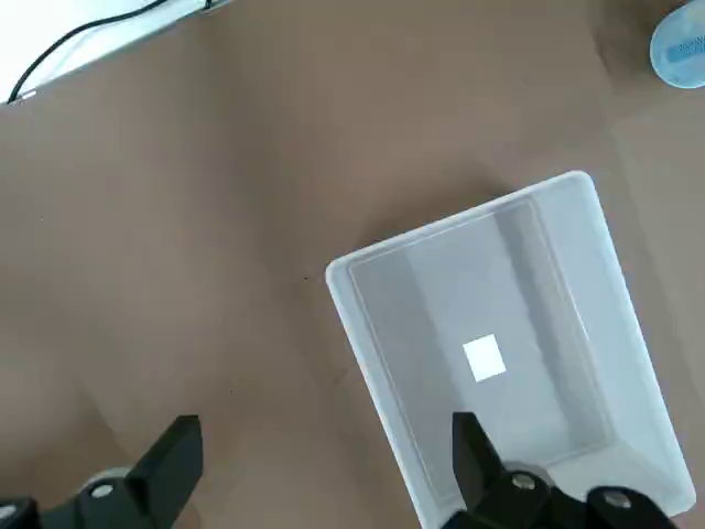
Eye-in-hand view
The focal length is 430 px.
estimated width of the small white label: 3.6 centimetres
